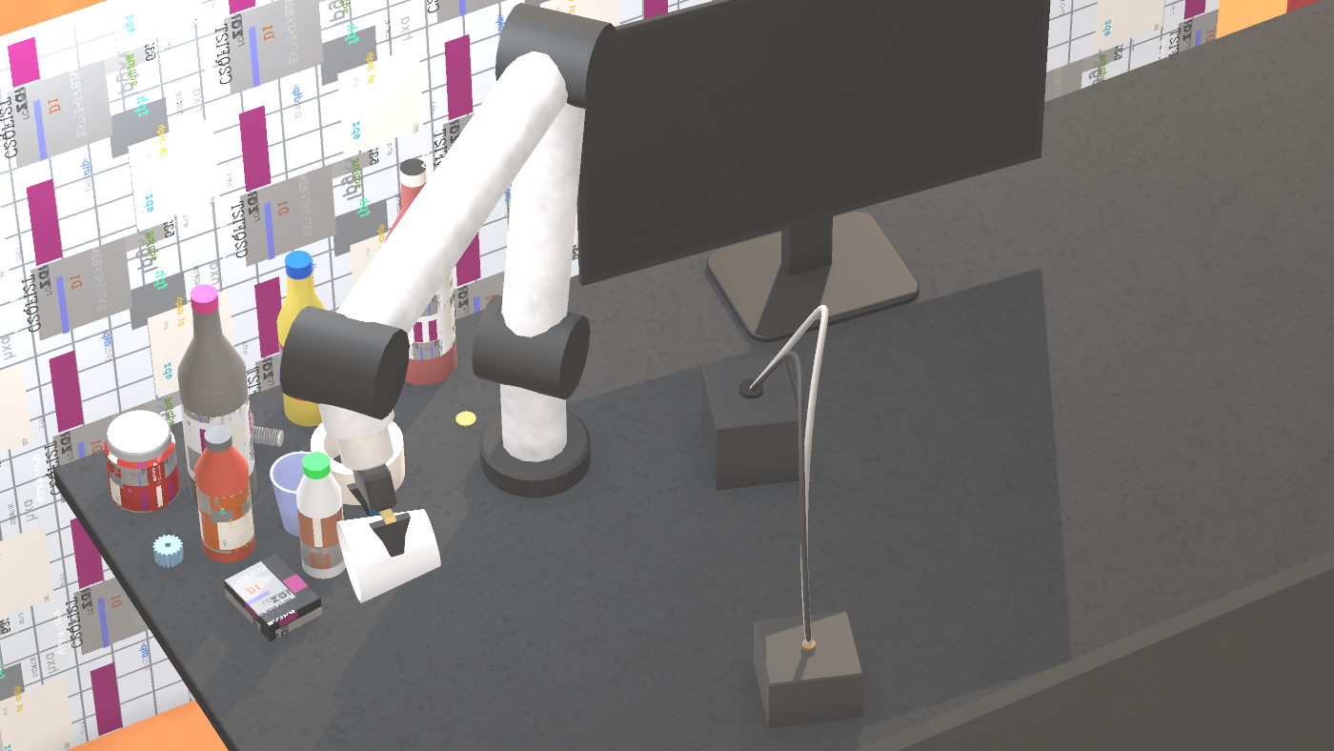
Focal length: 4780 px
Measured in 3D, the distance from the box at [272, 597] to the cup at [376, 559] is 0.33m.
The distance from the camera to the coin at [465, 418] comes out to 5.51m.
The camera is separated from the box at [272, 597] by 5.27m.
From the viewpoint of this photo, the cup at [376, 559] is 4.97m away.
